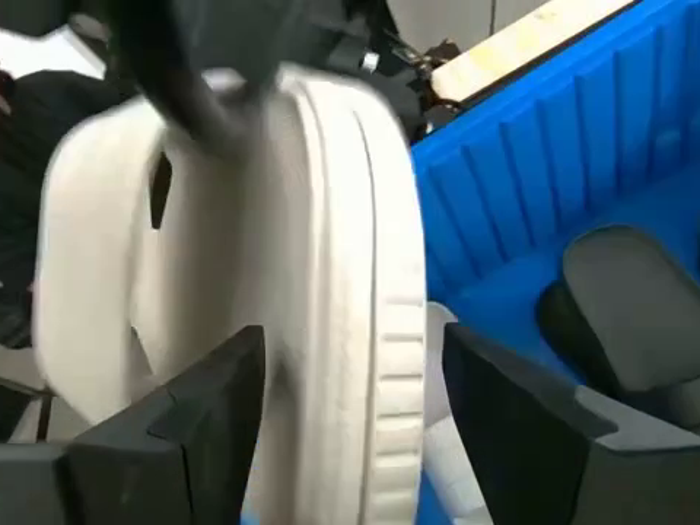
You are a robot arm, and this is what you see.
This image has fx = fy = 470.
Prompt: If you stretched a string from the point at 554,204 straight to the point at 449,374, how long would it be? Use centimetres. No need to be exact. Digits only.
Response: 40

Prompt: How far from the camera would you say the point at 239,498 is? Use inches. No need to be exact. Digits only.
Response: 3

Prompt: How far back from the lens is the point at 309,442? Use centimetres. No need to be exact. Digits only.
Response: 10

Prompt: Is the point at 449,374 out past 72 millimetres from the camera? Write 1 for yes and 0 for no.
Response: 1

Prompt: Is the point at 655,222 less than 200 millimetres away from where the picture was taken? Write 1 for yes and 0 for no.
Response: 0

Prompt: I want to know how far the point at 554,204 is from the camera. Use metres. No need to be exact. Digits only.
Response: 0.46

